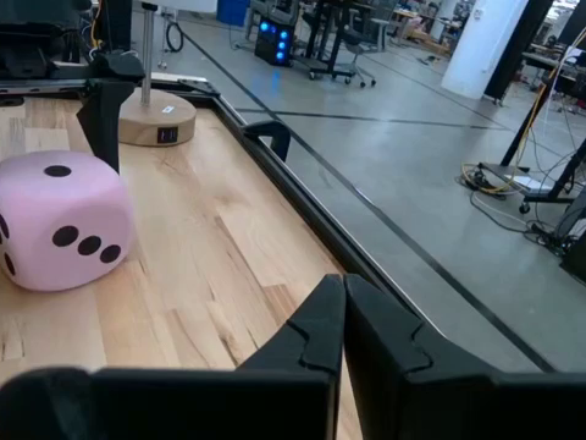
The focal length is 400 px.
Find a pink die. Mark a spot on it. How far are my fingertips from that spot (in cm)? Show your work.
Where the fingertips would meet: at (343, 289), depth ≈ 10.9 cm
Pink die: at (57, 225), depth ≈ 26.2 cm
Ahead = object depth - fingertip depth = 26.2 - 10.9 = 15.3 cm
Right of the fingertips ≈ -17.5 cm
Down from the fingertips ≈ -1.6 cm
Total distance = sqrt(ahead^2 + right^2 + down^2) = sqrt(15.3^2 + (-17.5)^2 + (-1.6)^2) = 23.3 cm
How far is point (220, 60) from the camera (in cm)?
445.1
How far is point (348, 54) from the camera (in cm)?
534.3
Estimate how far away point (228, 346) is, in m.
0.29
